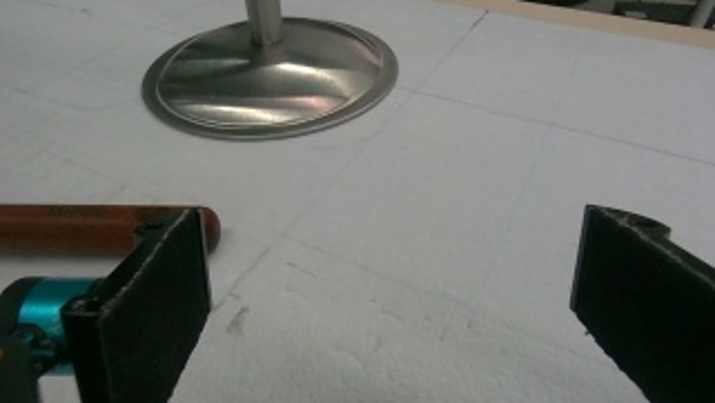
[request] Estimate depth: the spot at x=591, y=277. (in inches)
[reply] About 3.8 inches.
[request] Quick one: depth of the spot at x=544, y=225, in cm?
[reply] About 18.6 centimetres.
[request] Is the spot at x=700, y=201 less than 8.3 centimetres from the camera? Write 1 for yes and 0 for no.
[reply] 0
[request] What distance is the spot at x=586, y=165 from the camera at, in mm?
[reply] About 214 millimetres.
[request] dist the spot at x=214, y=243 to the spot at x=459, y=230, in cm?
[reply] About 9.2 centimetres.
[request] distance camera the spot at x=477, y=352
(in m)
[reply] About 0.145 metres.
